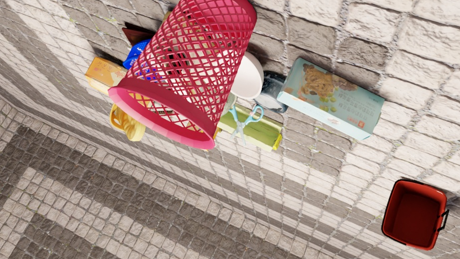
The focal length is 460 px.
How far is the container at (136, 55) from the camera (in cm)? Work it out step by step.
Edge pixels: (139, 41), (153, 80)
Actual size ≈ 9.5 cm
Apparent size = √((153 − 139)² + (80 − 41)²) = 41 px
Distance from the camera = focal length × actual size ÷ apparent size = 460 × 9.5 ÷ 41 = 106.6 cm
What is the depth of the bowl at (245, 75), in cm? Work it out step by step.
Edge pixels: (255, 57), (240, 98)
Actual size ≈ 8.5 cm
Apparent size = √((255 − 240)² + (98 − 57)²) = 44 px
Distance from the camera = focal length × actual size ÷ apparent size = 460 × 8.5 ÷ 44 = 88.9 cm
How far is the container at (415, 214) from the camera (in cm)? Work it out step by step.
Edge pixels: (426, 184), (406, 245)
Actual size ≈ 14.9 cm
Apparent size = √((426 − 406)² + (245 − 184)²) = 64 px
Distance from the camera = focal length × actual size ÷ apparent size = 460 × 14.9 ÷ 64 = 107.1 cm
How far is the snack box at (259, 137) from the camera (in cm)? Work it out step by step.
Edge pixels: (243, 130), (281, 140)
Actual size ≈ 10.7 cm
Apparent size = √((281 − 243)² + (140 − 130)²) = 39 px
Distance from the camera = focal length × actual size ÷ apparent size = 460 × 10.7 ÷ 39 = 126.2 cm
